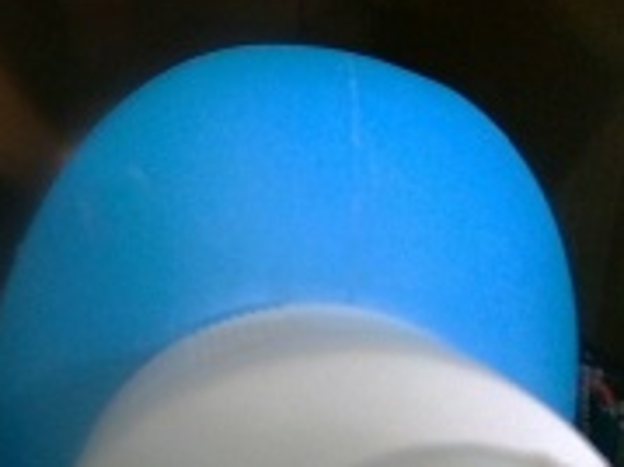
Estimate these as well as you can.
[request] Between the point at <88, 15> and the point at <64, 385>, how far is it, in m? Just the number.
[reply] 0.18
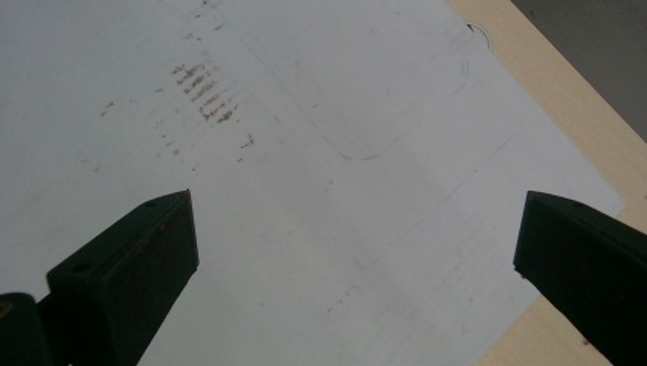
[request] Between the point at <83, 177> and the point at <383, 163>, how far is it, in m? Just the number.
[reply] 0.27
